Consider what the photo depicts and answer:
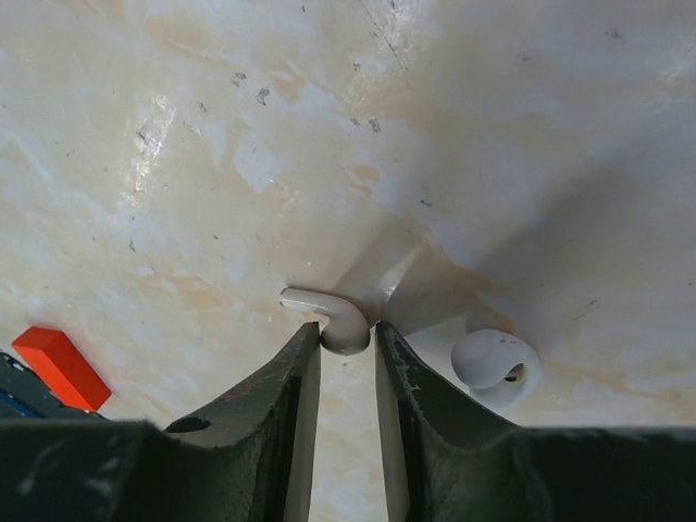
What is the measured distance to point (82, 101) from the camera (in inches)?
5.33

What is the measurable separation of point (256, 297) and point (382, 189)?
0.068 metres

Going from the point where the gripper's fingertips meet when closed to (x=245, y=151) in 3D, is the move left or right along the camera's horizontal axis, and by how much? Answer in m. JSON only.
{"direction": "left", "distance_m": 0.027}

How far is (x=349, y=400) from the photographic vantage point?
18.2 cm

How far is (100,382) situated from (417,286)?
0.684 feet

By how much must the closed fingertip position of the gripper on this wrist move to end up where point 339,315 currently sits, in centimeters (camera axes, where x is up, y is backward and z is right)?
(0.5, 0.4, -0.3)

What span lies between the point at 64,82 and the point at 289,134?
70 millimetres

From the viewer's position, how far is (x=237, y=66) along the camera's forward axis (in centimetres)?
11.0

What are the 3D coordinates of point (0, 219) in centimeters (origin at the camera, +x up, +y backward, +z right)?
(1.7, -19.2, -14.0)

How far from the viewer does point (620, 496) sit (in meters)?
0.030

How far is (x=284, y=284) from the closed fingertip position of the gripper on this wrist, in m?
0.026

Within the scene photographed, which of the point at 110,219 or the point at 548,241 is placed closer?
the point at 548,241

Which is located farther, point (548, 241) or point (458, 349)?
point (458, 349)

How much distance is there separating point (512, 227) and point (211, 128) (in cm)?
8.1

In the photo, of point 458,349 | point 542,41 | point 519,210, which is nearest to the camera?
point 542,41

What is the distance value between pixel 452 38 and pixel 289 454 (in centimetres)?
8.2

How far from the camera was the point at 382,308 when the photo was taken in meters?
0.143

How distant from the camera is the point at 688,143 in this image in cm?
8.5

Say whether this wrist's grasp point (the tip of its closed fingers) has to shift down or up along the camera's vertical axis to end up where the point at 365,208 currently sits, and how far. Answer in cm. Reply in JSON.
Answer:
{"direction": "up", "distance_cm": 3.5}

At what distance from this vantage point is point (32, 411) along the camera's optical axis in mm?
334

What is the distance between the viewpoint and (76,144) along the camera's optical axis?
14.7 cm

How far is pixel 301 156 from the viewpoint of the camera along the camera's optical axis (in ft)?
0.392

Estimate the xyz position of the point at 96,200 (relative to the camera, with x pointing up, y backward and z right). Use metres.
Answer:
(0.020, -0.161, -0.085)

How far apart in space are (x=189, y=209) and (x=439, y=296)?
0.264ft

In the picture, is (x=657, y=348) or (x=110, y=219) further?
(x=110, y=219)

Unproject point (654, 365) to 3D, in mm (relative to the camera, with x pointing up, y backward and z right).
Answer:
(-28, -120, 80)

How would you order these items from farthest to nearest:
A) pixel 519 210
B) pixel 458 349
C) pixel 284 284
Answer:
pixel 284 284, pixel 458 349, pixel 519 210
